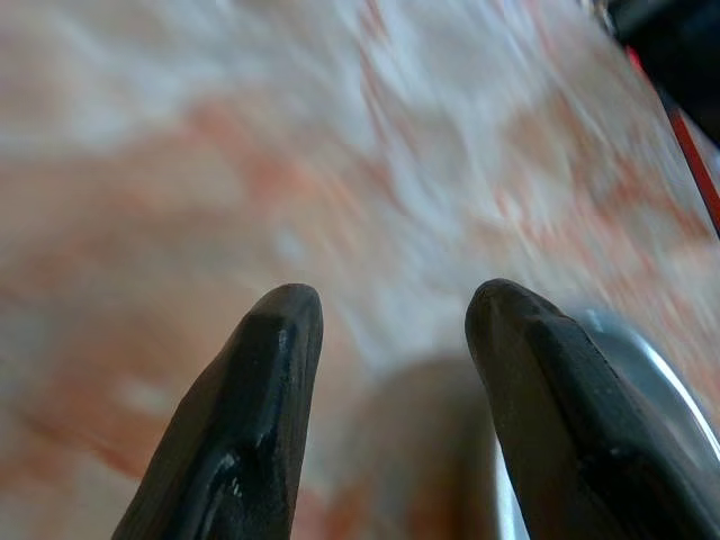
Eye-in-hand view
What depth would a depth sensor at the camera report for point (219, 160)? That's 16.3 centimeters.
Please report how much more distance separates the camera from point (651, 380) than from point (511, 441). Point (651, 380) is 20.8 centimeters farther back.
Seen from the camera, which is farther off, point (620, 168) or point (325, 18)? Looks like point (620, 168).
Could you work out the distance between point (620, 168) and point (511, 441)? I get 46.0 centimeters.
